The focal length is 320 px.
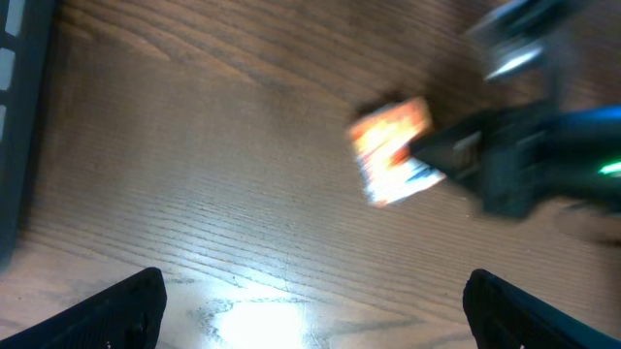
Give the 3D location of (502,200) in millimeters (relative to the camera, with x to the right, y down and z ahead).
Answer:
(109, 14, 181)

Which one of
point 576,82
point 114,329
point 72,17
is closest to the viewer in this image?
point 114,329

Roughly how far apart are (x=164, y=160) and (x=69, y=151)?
7.6 centimetres

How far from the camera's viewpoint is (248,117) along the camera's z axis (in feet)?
0.899

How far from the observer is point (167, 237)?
0.276 m

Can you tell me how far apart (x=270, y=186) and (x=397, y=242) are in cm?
13.2

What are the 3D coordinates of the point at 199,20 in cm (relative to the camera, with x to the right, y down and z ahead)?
(-9.5, -13.0, 26.2)

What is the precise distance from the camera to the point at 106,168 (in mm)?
264

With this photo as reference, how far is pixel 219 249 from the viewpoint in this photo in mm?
282

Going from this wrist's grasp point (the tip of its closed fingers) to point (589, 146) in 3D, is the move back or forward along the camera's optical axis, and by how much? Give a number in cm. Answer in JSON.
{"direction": "forward", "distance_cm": 7.0}

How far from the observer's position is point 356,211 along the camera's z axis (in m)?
0.293

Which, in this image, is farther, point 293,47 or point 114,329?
point 293,47

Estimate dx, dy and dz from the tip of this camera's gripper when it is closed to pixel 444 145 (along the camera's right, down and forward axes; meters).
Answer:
(0.098, -0.056, 0.136)

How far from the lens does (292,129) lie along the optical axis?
0.280 meters

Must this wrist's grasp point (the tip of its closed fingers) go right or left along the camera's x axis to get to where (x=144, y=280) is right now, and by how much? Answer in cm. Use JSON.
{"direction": "left", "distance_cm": 4.8}

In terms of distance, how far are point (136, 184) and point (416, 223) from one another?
0.838ft

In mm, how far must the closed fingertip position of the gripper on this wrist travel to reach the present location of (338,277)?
213

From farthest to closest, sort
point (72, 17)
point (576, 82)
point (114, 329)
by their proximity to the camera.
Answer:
point (576, 82)
point (72, 17)
point (114, 329)

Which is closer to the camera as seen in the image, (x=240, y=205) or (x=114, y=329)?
(x=114, y=329)

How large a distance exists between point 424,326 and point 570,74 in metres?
0.287

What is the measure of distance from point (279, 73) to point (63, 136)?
0.187m

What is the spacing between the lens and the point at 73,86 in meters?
0.255

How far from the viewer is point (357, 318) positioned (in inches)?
11.95

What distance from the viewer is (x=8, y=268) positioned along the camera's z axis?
0.262m

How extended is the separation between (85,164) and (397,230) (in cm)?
28.0

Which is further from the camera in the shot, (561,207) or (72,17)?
(561,207)

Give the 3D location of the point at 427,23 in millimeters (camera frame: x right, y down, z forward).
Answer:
(103, -138, 284)
